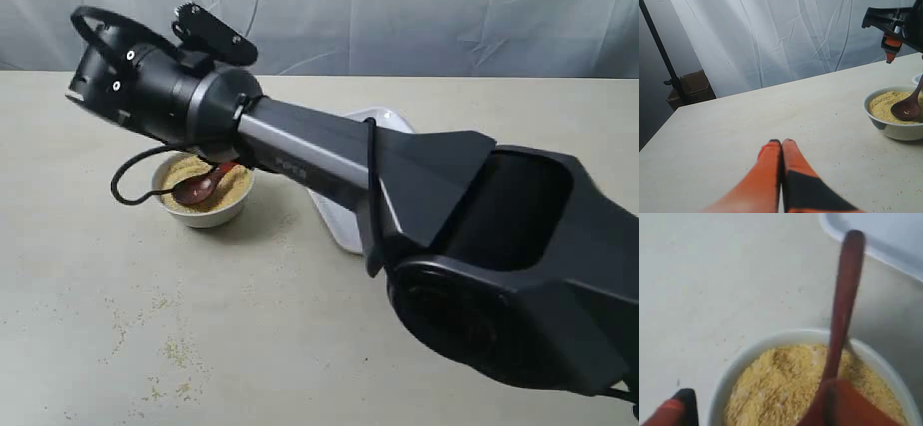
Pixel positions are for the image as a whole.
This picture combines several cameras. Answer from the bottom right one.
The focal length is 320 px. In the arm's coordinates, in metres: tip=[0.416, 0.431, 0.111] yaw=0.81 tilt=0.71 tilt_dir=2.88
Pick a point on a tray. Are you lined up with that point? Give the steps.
Tray: pixel (914, 228)
Spot straight below the gripper: (809, 410)
Error right in the image ≈ 0.073 m
Error up in the image ≈ 0.134 m
Image right, in the arm's axes = (cos(yaw), sin(yaw)) = (cos(0.81), sin(0.81)) = (0.689, 0.724)
Image up, in the arm's axes = (-sin(yaw), cos(yaw)) = (-0.724, 0.689)
Move = error right × image right + error up × image up = 0.073 × (0.689, 0.724) + 0.134 × (-0.724, 0.689) = (-0.047, 0.145) m
New position = tip + move = (0.416, 0.431) + (-0.047, 0.145) = (0.369, 0.576) m
Distance to move = √((-0.047)² + 0.145²) = 0.152 m
Lined up (within 0.02 m)? 0.152 ≥ 0.02, so no
